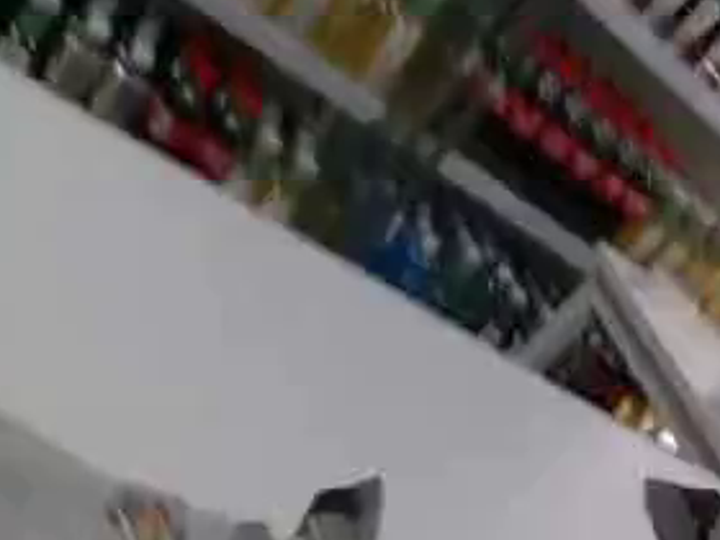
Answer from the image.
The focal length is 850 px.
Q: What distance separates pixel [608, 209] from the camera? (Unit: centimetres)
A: Pixel [608, 209] sits about 154.2 cm away.
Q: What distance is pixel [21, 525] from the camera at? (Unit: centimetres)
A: Depth: 28.9 cm.
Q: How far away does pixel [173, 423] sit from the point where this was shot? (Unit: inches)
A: I'd estimate 14.8 in.
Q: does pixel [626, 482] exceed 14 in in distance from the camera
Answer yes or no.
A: yes
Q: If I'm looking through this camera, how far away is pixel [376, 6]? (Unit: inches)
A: Depth: 50.7 in.
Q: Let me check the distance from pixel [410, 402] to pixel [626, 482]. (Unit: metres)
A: Roughly 0.235 m.
